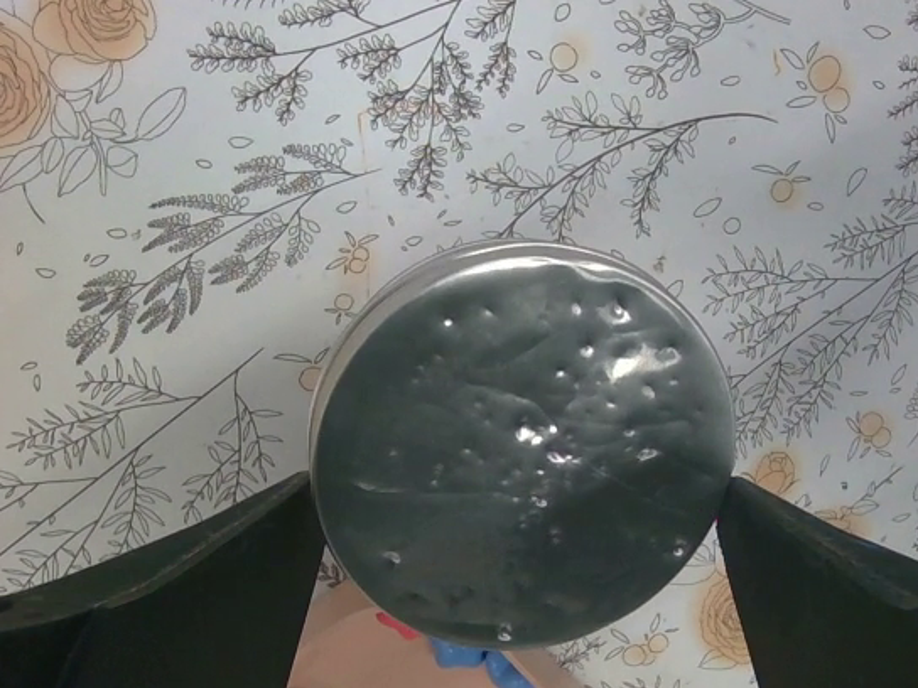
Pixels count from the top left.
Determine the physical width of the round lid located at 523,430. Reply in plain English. Looks like 8.5 centimeters.
